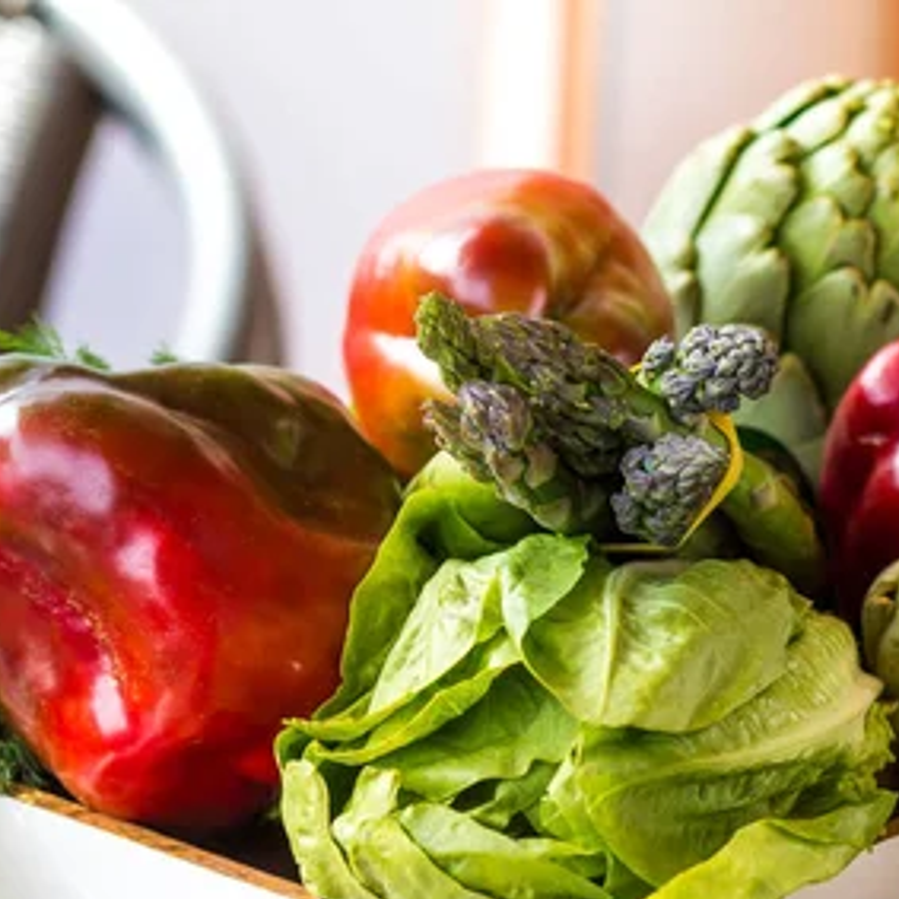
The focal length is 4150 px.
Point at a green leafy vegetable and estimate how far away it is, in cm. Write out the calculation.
Location: (579, 744)
Edge pixels: (287, 732), (878, 770)
Size in the image = √((878 - 287)² + (770 - 732)²) = 592 px
Physical size ≈ 14.6 cm
Depth = focal length · physical size / size in the image = 4150 · 14.6 / 592 = 102.3 cm
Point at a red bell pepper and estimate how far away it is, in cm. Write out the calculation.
Location: (157, 570)
Edge pixels: (119, 376), (204, 827)
Size in the image = √((204 - 119)² + (827 - 376)²) = 459 px
Physical size ≈ 12.1 cm
Depth = focal length · physical size / size in the image = 4150 · 12.1 / 459 = 109.4 cm
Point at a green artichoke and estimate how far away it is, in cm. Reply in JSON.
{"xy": [837, 239], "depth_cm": 130.2}
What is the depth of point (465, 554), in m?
1.068
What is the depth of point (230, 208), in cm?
158.1
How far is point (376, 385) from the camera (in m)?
1.211
